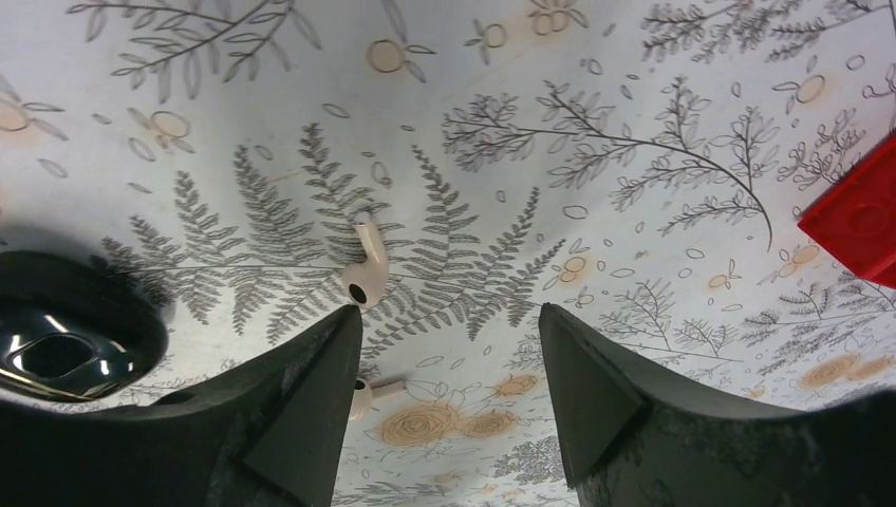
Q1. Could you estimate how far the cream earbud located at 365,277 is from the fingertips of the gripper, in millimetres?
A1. 32 millimetres from the fingertips.

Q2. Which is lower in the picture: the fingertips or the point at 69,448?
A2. In the picture, the point at 69,448 appears lower than the fingertips.

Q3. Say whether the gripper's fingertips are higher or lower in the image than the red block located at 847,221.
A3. In the image, the gripper's fingertips appear lower than the red block located at 847,221.

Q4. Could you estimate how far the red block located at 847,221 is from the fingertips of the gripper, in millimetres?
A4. 156 millimetres from the fingertips.

